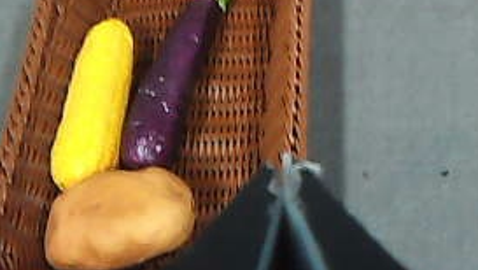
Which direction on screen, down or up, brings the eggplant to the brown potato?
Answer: down
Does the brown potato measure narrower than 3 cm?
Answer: No.
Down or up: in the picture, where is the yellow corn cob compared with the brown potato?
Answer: up
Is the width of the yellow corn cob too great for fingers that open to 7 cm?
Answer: No.
